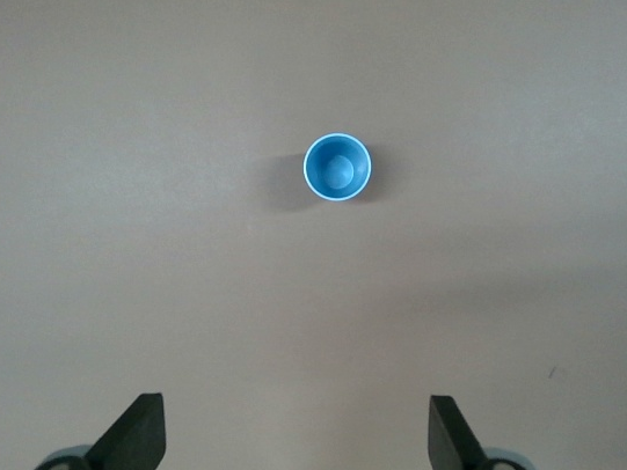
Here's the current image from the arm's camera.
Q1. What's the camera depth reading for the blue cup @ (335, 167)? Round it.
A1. 0.61 m

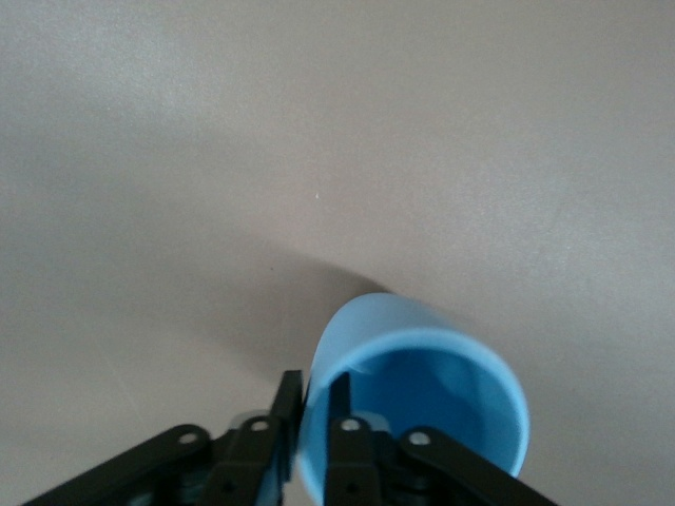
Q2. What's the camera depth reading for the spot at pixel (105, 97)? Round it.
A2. 0.21 m

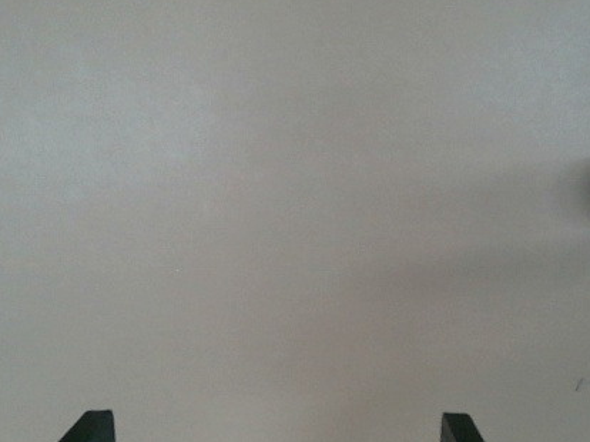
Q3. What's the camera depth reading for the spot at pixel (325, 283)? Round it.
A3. 0.63 m

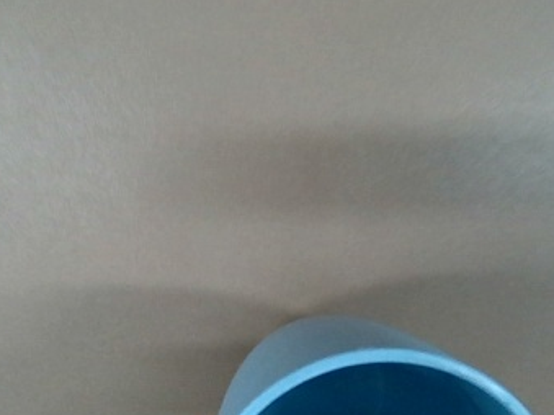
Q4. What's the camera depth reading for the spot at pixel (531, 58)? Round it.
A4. 0.24 m

